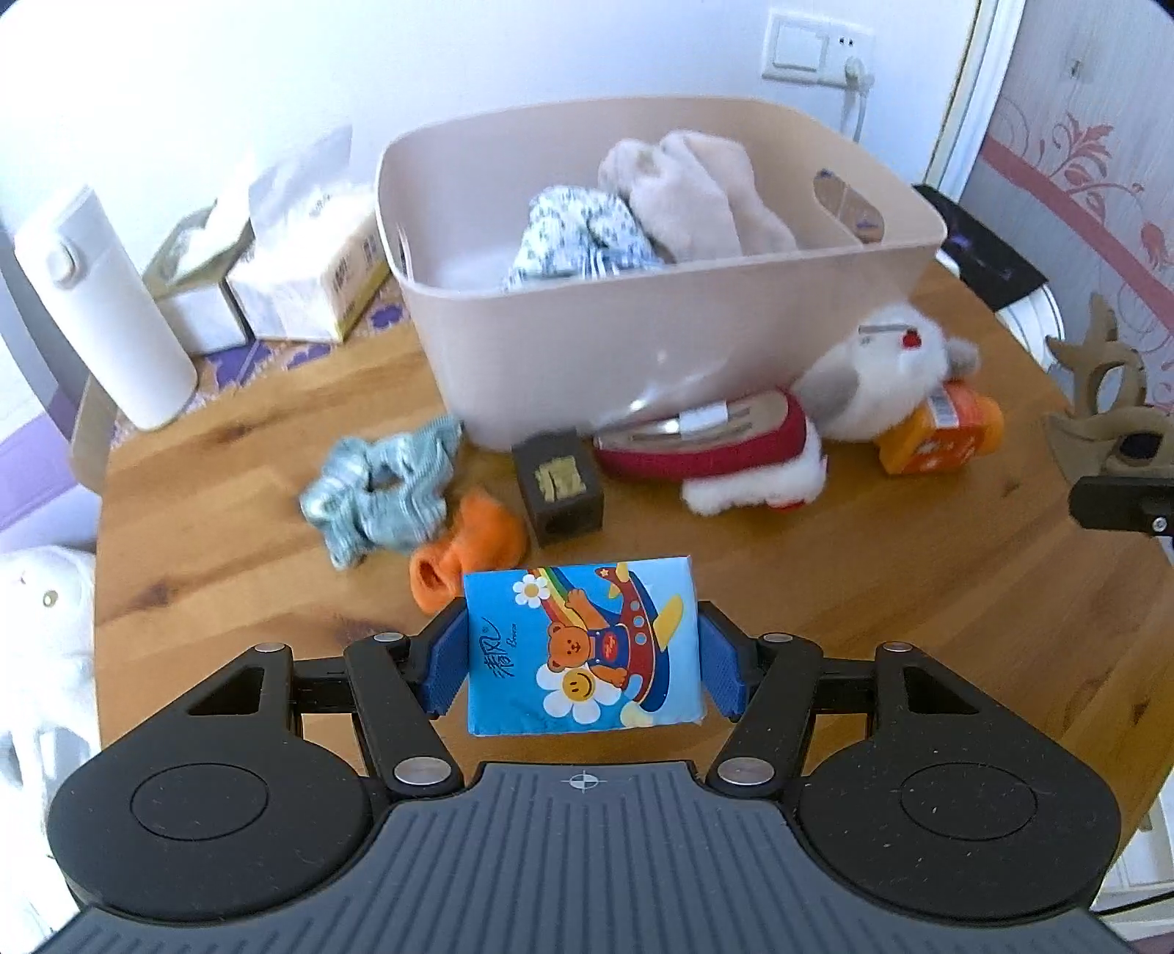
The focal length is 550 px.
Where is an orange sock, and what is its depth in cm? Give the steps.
Pixel: (470, 551)
Endpoints: (409, 577), (517, 514)
Apparent size = √((517 − 409)² + (577 − 514)²) = 125 px
Real size ≈ 5.7 cm
Distance = focal length × real size ÷ apparent size = 550 × 5.7 ÷ 125 = 25.1 cm
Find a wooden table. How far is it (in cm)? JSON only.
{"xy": [221, 529], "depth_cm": 27.4}
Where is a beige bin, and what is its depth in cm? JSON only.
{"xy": [661, 346], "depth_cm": 21.7}
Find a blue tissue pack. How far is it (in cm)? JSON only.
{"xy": [584, 646], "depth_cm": 12.5}
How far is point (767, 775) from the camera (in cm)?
5.9
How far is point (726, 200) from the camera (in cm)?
26.0
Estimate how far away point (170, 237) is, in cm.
34.1
